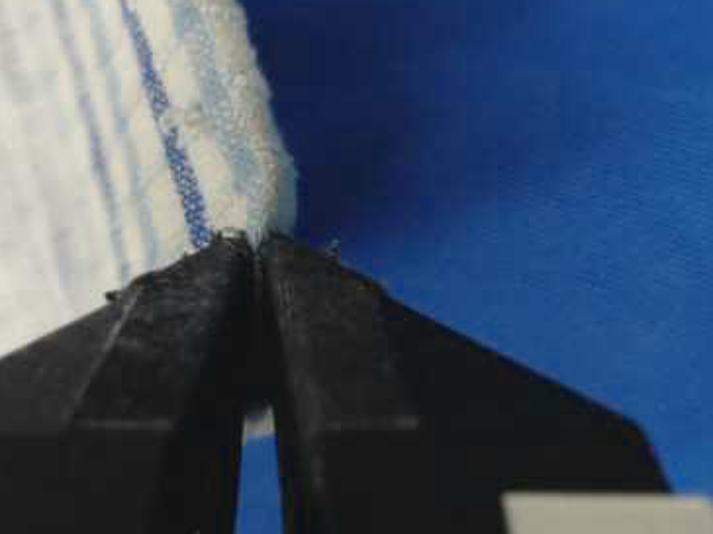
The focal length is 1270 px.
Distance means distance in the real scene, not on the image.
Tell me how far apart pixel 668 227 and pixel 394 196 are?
0.058m

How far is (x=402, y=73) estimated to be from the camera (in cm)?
28.3

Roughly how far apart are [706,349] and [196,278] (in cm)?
17.0

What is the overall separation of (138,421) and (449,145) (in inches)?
7.86

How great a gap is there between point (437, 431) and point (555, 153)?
0.646ft

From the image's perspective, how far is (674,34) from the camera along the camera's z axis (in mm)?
278

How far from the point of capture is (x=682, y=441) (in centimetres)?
27.2

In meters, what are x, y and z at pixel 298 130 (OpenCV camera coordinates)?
(-0.013, -0.030, 0.283)

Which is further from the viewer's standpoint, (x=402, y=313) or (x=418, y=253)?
(x=418, y=253)

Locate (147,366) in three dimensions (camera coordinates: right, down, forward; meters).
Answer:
(-0.016, 0.008, 0.100)

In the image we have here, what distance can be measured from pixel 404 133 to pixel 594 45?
0.045m

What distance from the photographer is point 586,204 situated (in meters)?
0.278

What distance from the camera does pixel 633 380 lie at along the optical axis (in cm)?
27.3

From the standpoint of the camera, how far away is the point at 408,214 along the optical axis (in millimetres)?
281

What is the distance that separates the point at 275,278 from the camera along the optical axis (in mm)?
130

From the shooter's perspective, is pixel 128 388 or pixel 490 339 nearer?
pixel 128 388

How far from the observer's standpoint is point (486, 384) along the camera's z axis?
0.099 meters

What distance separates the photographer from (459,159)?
0.281m

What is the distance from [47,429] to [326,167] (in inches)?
7.91

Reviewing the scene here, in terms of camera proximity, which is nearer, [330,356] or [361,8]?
[330,356]

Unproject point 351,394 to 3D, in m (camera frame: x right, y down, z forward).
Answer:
(0.000, 0.010, 0.097)
